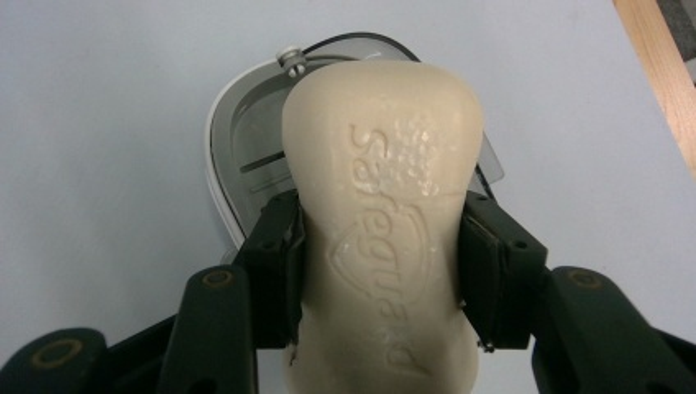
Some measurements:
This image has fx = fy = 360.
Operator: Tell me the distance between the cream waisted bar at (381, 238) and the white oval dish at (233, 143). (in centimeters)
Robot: 6.6 centimetres
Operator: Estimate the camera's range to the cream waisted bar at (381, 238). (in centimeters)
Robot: 8.1 centimetres
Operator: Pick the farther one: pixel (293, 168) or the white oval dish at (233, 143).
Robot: the white oval dish at (233, 143)
